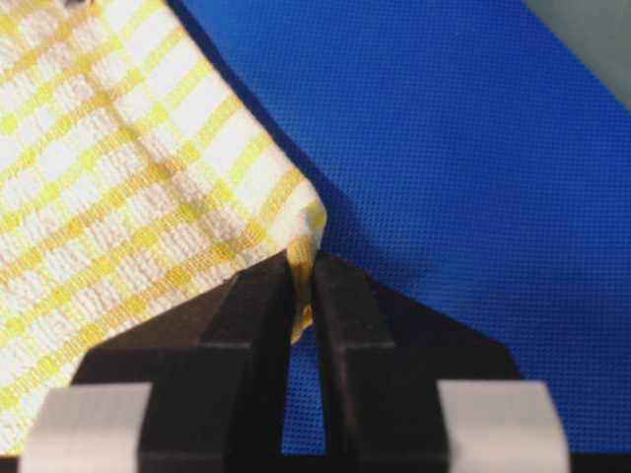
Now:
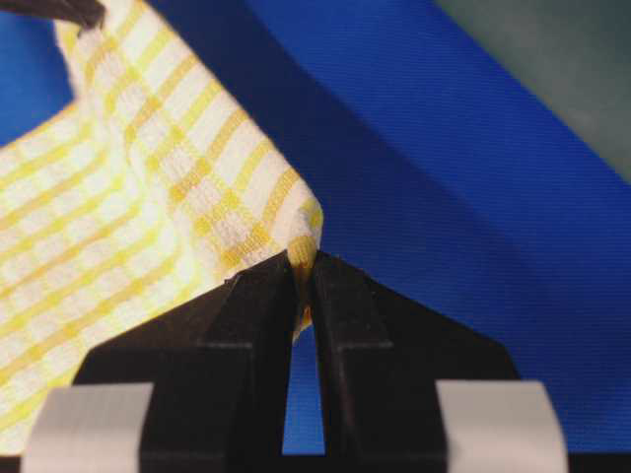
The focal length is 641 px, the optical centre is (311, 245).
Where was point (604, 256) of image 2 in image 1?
[623, 257]
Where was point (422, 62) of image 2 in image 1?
out of view
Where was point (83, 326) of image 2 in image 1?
out of view
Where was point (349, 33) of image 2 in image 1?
out of view
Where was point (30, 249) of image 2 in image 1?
out of view
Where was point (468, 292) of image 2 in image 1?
[448, 304]
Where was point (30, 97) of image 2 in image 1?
out of view
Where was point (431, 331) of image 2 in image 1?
on the gripper
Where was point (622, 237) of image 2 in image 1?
out of view
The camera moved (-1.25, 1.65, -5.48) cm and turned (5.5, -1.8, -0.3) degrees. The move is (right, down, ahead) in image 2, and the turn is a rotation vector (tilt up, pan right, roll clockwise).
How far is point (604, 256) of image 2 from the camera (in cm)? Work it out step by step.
Match in image 1: (623, 257)
Lens distortion: small
Without the rotation = (623, 257) rotated by (-5.5, 1.8, 0.3) degrees = (650, 321)
Disparity in y = 321 - 256 = 65 px
Pixels from centre = 321 - 245 = 76 px
Depth = (focal length · move down - pixels from centre · move ahead) / disparity = (641 · 1.65 - 76 · (-5.48)) / 65 = (1057.65 - (-416.48)) / 65 = 1474.13 / 65 = 22.7 cm
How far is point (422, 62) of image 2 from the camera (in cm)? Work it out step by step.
Match in image 1: out of view, so can't triangulate
Depth ≈ 26.1 cm
